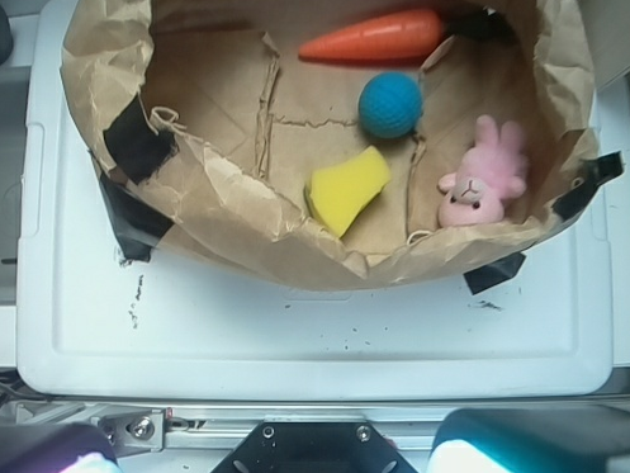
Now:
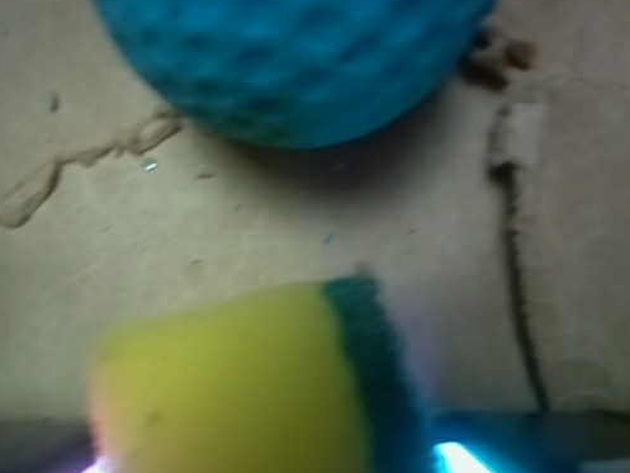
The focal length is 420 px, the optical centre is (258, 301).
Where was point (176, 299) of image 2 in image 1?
[340, 156]
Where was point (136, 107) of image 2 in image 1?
[348, 116]
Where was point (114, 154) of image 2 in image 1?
[340, 123]
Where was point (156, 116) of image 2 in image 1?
[351, 120]
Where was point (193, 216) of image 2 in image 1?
[350, 142]
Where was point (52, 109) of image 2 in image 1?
[331, 109]
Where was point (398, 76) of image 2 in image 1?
[395, 129]
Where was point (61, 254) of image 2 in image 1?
[320, 137]
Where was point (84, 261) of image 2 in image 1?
[324, 141]
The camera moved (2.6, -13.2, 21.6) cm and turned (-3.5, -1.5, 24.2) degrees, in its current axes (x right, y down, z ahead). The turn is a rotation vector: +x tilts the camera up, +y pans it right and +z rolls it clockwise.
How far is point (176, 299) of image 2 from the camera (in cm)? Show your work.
In image 1: (340, 156)
Lens distortion: small
Corrected for the turn = (340, 156) rotated by (3.5, 1.5, -24.2) degrees = (279, 103)
Parallax in y = 103 - 299 = -196 px
Pixels from centre = 103 - 301 = -198 px
Depth = (focal length * move down - pixels from centre * move ahead) / parallax = (420 * (-13.2) - (-198) * 21.6) / (-196) = (-5544 - (-4276.8)) / (-196) = -1267.2 / (-196) = 6.5 cm
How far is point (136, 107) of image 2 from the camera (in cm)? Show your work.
In image 1: (348, 116)
Lens distortion: small
Corrected for the turn = (348, 116) rotated by (3.5, 1.5, -24.2) degrees = (270, 60)
Parallax in x = 270 - 136 = 134 px
Pixels from centre = 270 - 258 = 12 px
Depth = (focal length * move right - pixels from centre * move ahead) / parallax = (420 * 2.6 - 12 * 21.6) / 134 = (1092 - 259.2) / 134 = 832.8 / 134 = 6.2 cm
